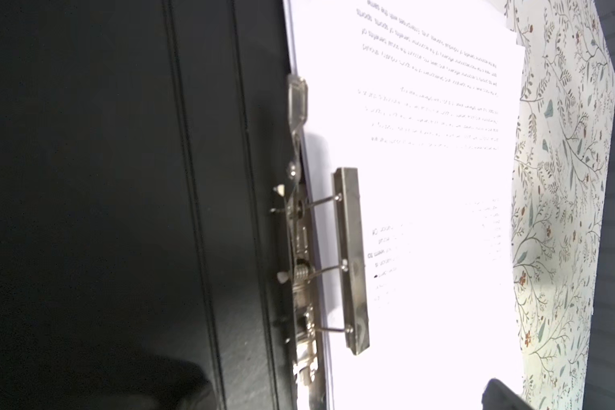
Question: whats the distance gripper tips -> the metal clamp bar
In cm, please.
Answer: Roughly 4.6 cm.

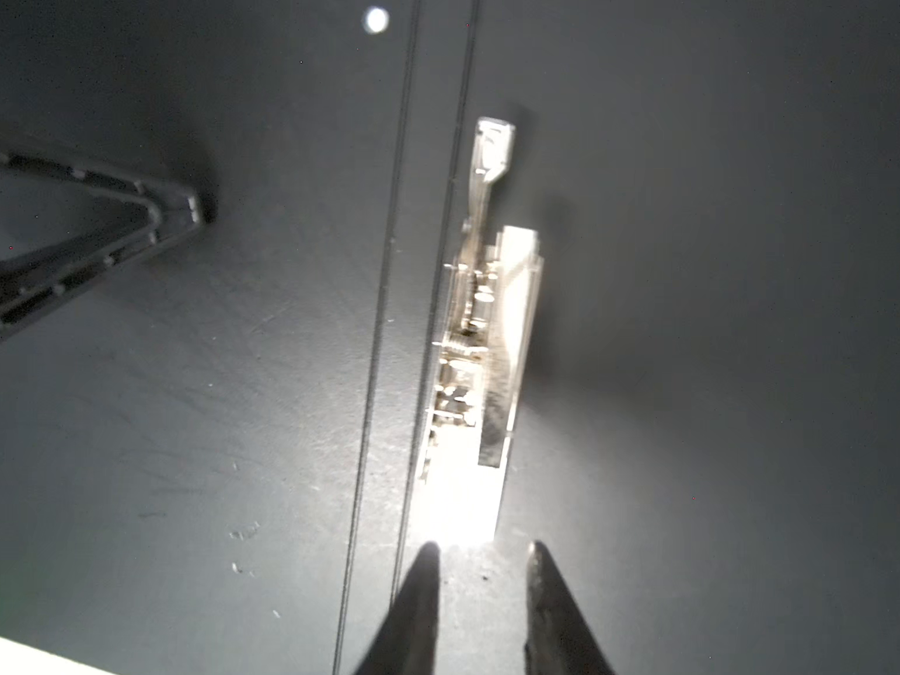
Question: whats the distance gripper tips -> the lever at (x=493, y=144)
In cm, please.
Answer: Roughly 11.5 cm.

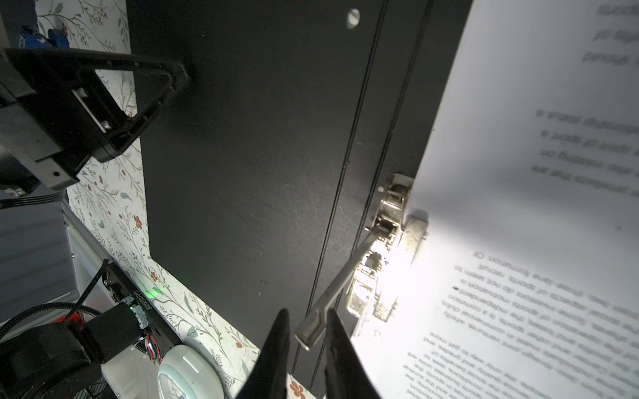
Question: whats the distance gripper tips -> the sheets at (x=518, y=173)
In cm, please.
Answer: Roughly 10.9 cm.

